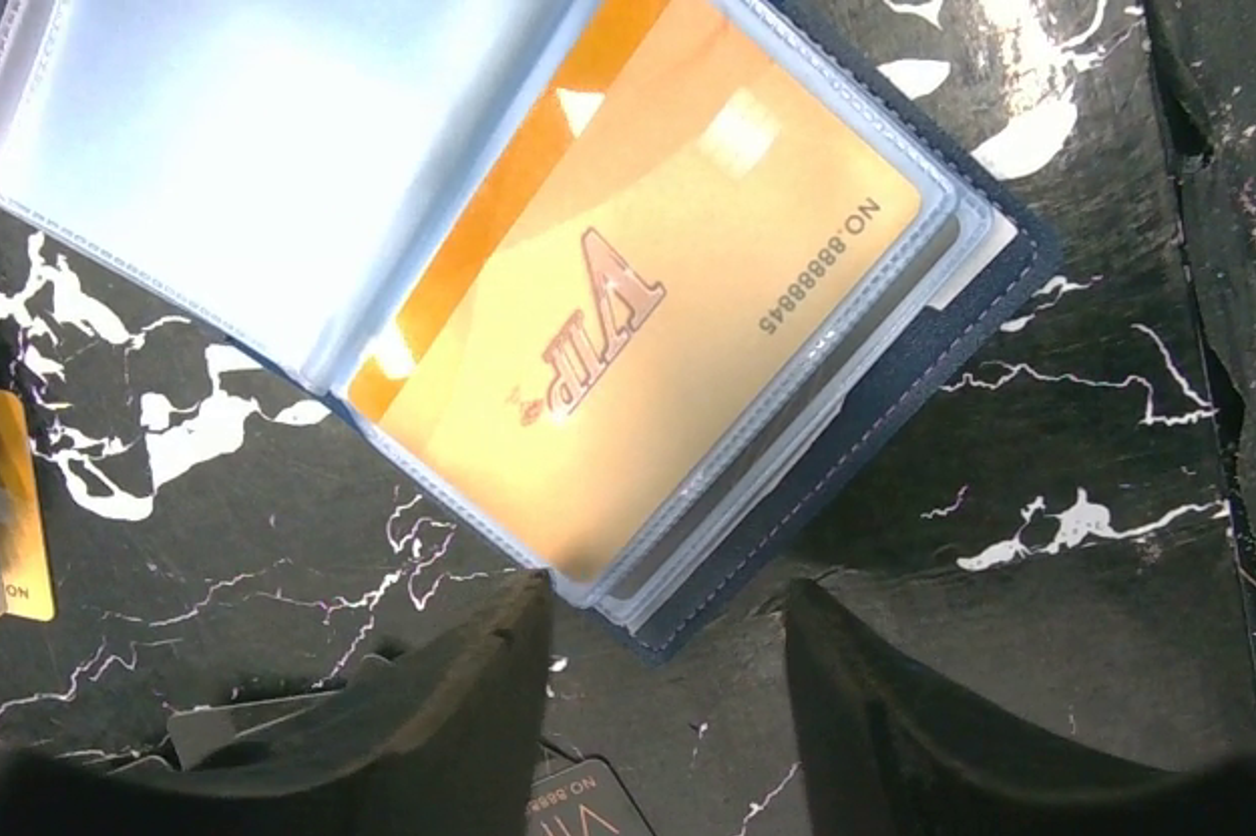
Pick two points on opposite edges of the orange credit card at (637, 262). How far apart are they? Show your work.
Physical span ≈ 8.6 cm
Edge pixels: (454, 489), (789, 75)
Span in pixels = √((789 − 454)² + (489 − 75)²) = 533 px
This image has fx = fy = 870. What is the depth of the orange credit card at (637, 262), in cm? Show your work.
Depth = focal length × physical span ÷ span in pixels = 870 × 8.6 ÷ 533 = 14.0 cm
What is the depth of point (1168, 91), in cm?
12.8
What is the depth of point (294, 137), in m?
0.13
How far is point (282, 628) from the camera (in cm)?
18.5
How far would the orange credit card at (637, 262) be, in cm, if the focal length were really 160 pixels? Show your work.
Depth = focal length × physical span ÷ span in pixels = 160 × 8.6 ÷ 533 = 2.6 cm
